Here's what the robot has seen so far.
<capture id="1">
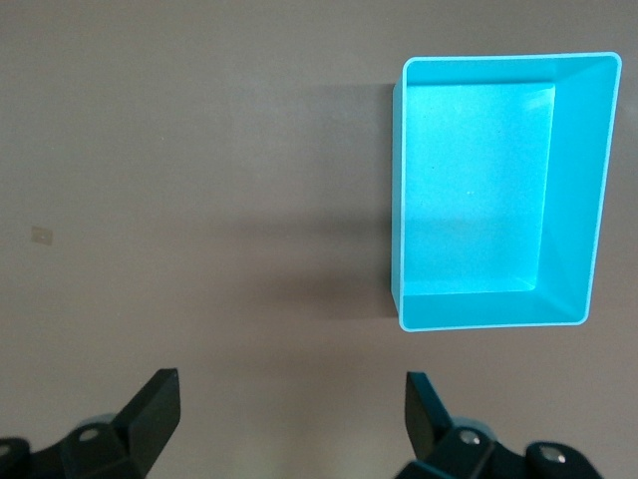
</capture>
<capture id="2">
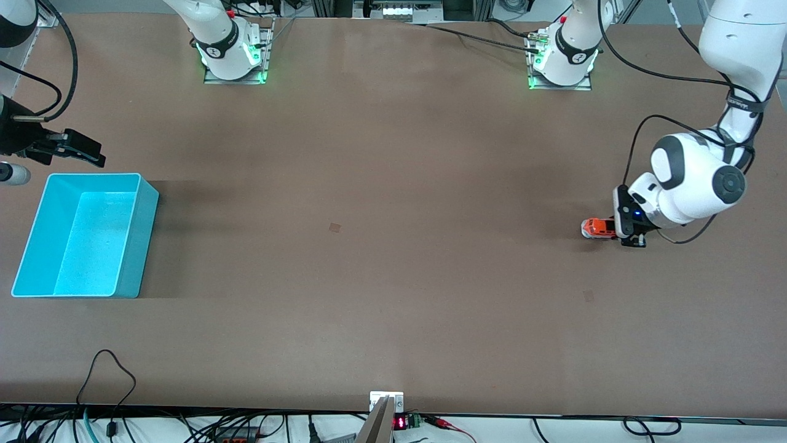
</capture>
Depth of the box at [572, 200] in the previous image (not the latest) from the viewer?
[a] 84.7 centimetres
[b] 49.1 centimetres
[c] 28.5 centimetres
b
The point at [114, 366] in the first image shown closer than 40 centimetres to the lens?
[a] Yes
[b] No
b
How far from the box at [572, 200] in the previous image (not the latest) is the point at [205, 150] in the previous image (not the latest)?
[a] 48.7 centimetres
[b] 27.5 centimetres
a
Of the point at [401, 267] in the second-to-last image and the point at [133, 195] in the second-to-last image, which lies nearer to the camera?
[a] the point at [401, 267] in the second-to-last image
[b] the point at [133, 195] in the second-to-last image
a
